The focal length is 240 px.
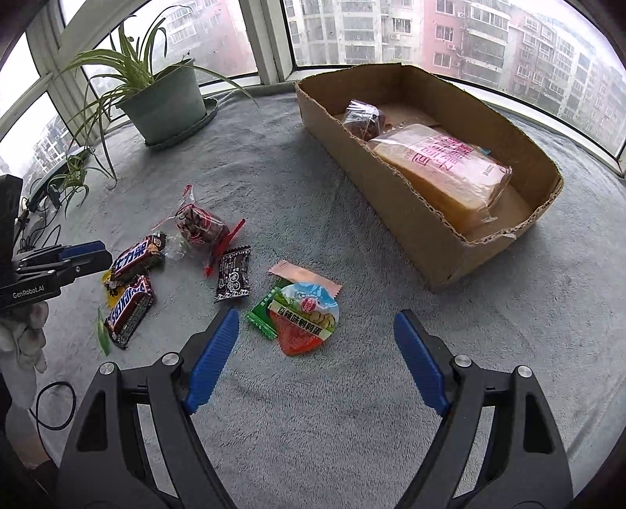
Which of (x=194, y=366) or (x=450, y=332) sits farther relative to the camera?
(x=450, y=332)

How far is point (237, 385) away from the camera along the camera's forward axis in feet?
0.449

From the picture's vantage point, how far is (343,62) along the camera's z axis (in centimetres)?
33.7

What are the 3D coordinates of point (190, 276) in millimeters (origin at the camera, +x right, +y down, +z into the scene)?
(-106, 25, 186)

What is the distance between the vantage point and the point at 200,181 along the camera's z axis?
252mm

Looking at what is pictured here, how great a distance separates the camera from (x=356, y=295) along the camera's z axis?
0.161m

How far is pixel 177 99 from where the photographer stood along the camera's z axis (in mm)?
269

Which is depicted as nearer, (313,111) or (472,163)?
(472,163)

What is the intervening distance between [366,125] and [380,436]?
0.257 metres

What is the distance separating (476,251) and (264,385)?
0.148m

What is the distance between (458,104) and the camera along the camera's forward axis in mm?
207

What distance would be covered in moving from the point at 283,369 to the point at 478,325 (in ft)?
0.451

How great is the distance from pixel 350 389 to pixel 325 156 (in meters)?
0.214

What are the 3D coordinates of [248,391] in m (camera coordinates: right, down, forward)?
(-0.043, 0.094, 0.134)

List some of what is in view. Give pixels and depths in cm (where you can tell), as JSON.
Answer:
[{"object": "bagged loaf", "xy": [442, 168], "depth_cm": 14.6}, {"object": "red-edged clear bag", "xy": [200, 225]}, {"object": "cardboard box", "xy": [391, 188], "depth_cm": 14.1}, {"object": "small black packet", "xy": [235, 274], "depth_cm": 17.0}, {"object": "small clear bag", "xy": [362, 118]}, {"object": "black cable", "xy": [55, 407]}]

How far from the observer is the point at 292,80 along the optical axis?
0.356 metres

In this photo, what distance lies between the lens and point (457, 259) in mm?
112
